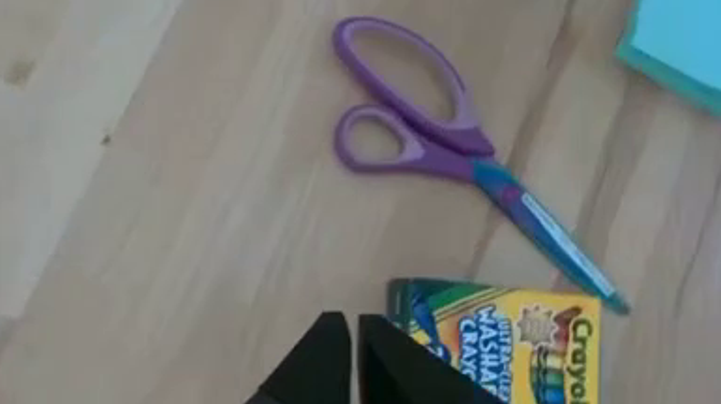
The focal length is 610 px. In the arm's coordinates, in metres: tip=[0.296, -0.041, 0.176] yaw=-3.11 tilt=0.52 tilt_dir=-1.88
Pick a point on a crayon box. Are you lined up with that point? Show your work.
Crayon box: at (504, 369)
Where the gripper would land: (249, 330)
Offset right in the image ≈ 0.115 m
Offset up in the image ≈ -0.018 m
Image right, in the arm's axes = (cos(yaw), sin(yaw)) = (cos(-3.11), sin(-3.11)) = (-1.000, -0.032)
Image up, in the arm's axes = (-sin(yaw), cos(yaw)) = (0.032, -1.000)
Move = offset right × image right + offset up × image up = 0.115 × (-1.000, -0.032) + (-0.018) × (0.032, -1.000) = (-0.116, 0.014) m
Goal = tip + move = (0.296, -0.041) + (-0.116, 0.014) = (0.180, -0.027) m
Length of the move = √((-0.116)² + 0.014²) = 0.117 m
Lined up (within 0.02 m)? 0.117 ≥ 0.02, so no
